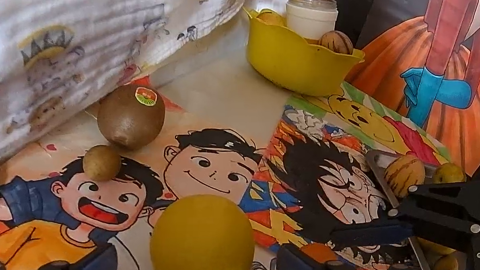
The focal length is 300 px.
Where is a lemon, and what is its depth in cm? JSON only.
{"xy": [202, 243], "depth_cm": 12.9}
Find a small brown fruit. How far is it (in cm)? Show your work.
Position in the image: (101, 161)
Edges: (101, 145), (101, 181)
Span in the image = 181 - 145 = 36 px
Real span ≈ 2.6 cm
Distance = focal length * real span / span in the image = 300 * 2.6 / 36 = 21.7 cm
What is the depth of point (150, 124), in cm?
23.0
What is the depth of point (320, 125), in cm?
37.6
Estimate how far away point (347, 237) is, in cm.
18.6
